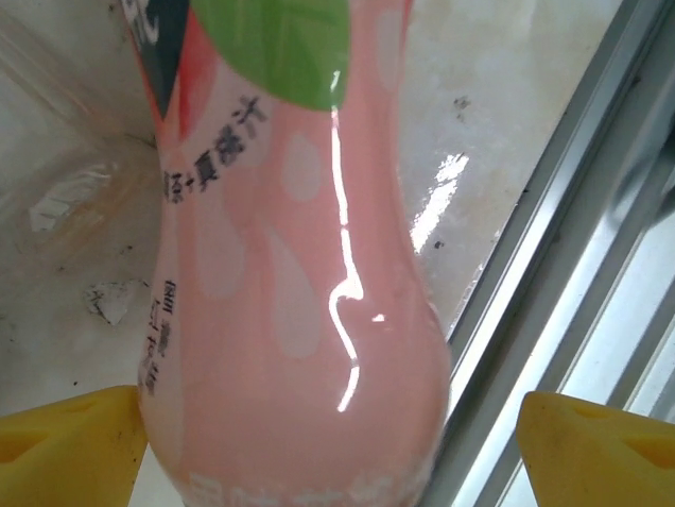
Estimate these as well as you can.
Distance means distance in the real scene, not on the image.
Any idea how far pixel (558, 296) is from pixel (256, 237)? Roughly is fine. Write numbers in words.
five inches
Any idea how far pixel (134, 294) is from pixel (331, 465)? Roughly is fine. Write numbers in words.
three inches
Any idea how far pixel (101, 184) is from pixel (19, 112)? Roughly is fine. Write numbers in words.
one inch
